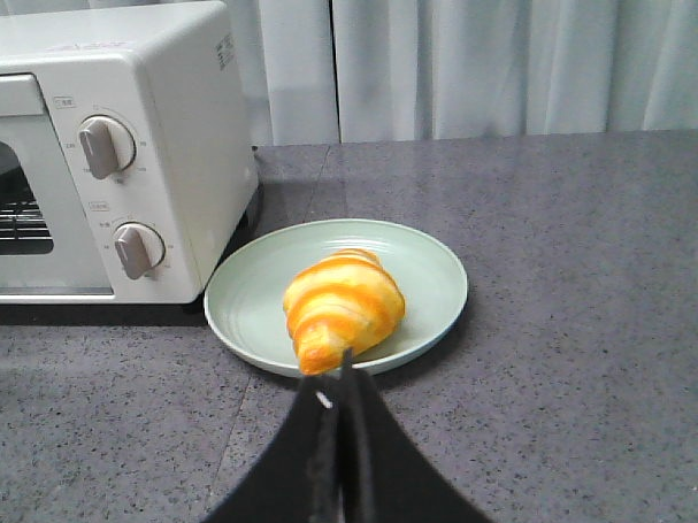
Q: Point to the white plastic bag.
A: can't see any white plastic bag
Q: Is the pale green plate seen at (423, 270) within a radius of 60 centimetres around the gripper fingertips? Answer yes or no.
A: yes
